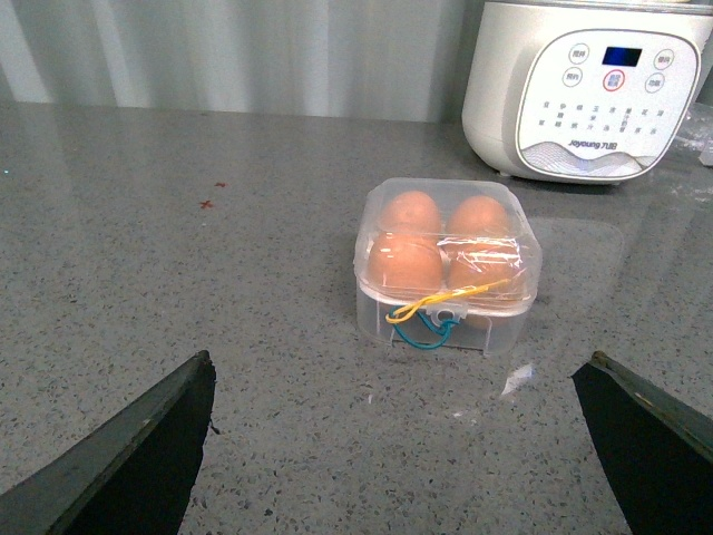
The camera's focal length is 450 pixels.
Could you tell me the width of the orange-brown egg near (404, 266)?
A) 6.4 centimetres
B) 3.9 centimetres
B)
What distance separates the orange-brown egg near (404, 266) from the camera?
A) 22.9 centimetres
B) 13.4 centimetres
A)
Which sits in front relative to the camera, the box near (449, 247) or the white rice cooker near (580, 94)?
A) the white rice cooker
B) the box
B)
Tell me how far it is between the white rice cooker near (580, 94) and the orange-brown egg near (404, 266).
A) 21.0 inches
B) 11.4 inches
B)
